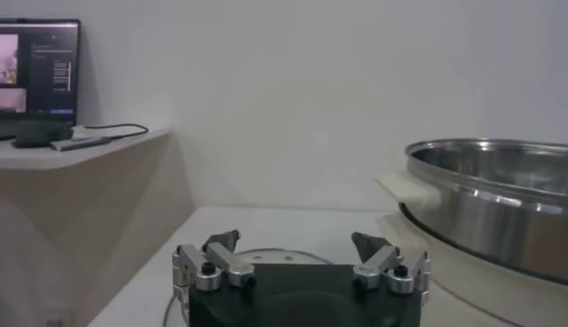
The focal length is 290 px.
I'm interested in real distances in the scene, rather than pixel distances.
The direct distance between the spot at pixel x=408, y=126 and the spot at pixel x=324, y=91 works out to 212 millimeters.
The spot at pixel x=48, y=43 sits 691 millimeters from the camera.
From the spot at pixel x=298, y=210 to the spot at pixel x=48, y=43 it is 723 millimeters.
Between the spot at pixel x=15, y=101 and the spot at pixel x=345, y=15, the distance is 799 millimeters.
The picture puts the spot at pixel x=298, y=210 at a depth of 725 millimeters.
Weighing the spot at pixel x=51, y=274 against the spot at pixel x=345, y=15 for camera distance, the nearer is the spot at pixel x=345, y=15.
